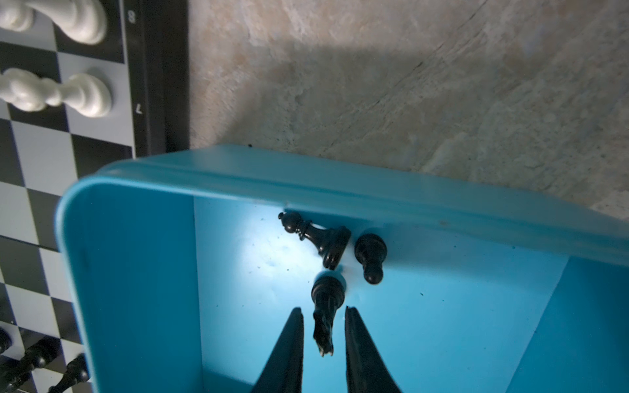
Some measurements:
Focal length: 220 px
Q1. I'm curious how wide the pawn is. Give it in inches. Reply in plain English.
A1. Close to 0.5 in.

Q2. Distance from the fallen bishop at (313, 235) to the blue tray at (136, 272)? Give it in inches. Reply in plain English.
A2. It's about 2.8 in.

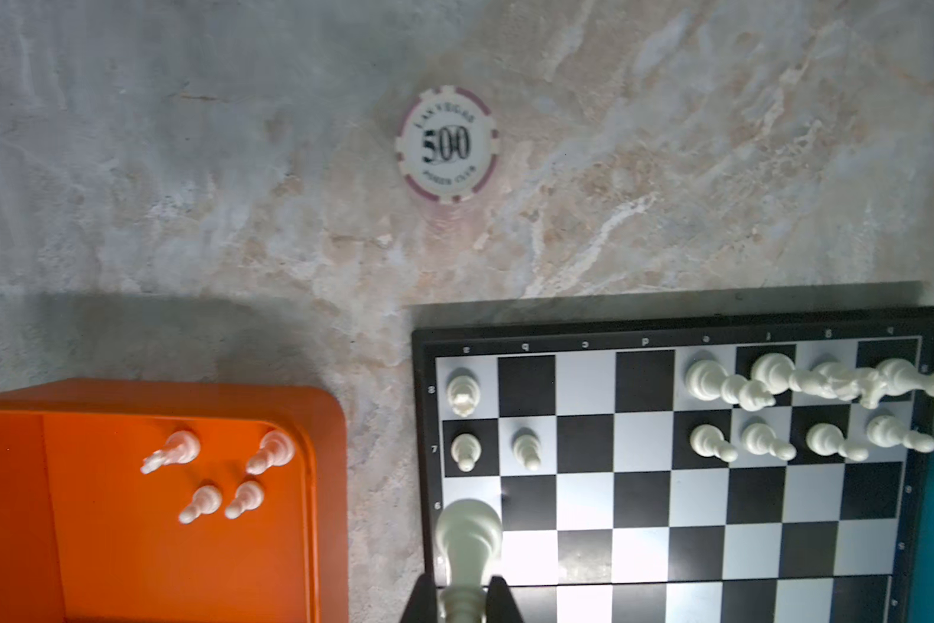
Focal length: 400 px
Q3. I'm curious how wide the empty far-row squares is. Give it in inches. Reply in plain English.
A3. Close to 1.2 in.

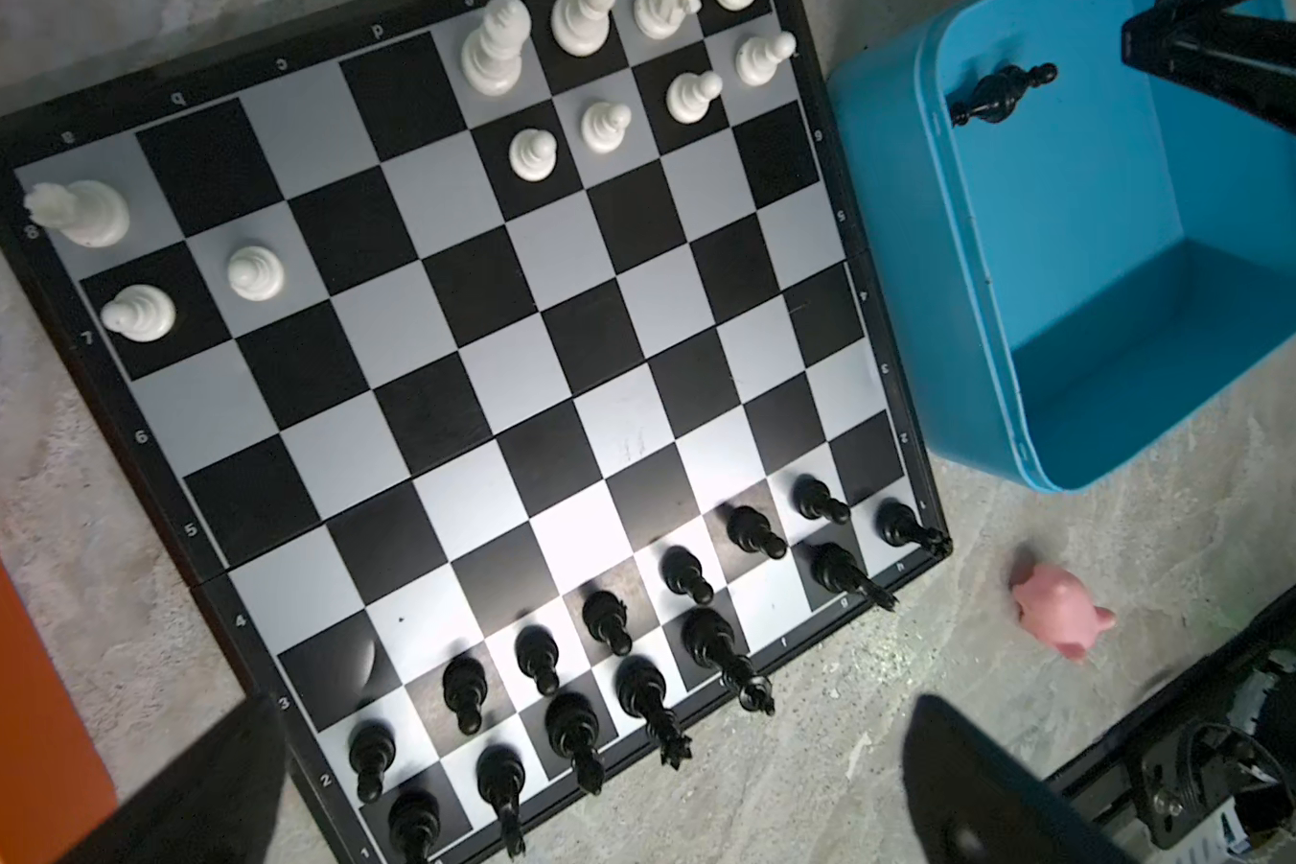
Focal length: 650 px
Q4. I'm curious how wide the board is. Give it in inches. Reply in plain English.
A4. Close to 10.9 in.

